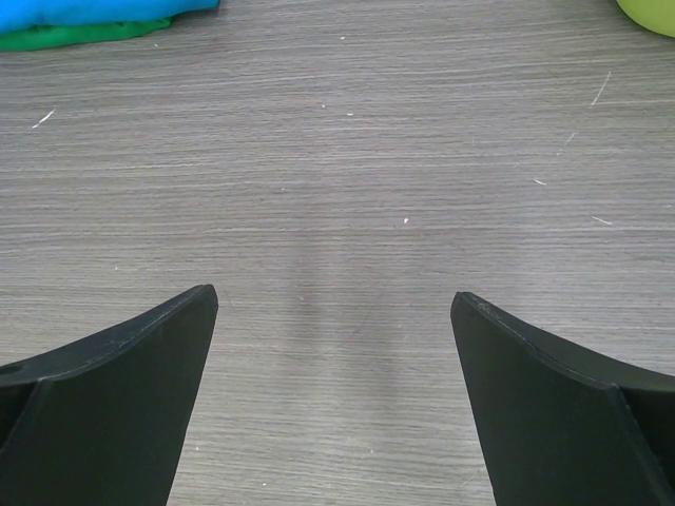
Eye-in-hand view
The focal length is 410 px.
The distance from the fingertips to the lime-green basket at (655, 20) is 30.1 centimetres.
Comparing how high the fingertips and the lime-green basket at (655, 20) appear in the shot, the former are lower.
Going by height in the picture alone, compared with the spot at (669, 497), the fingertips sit higher.
